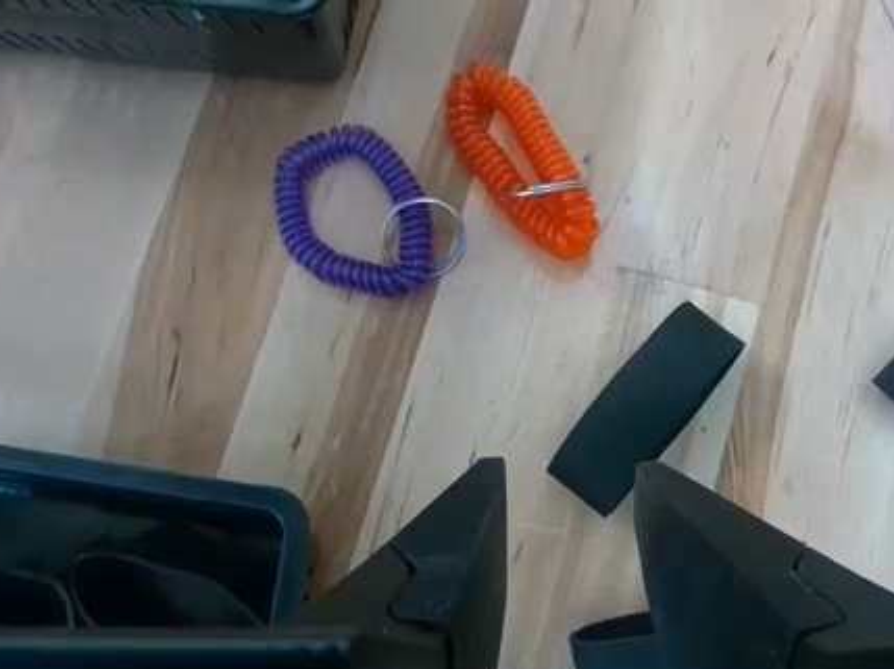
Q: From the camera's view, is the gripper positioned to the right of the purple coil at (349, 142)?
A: Yep.
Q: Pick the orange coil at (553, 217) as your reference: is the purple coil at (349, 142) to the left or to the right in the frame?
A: Left.
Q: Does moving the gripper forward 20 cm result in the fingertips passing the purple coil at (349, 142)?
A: Yep.
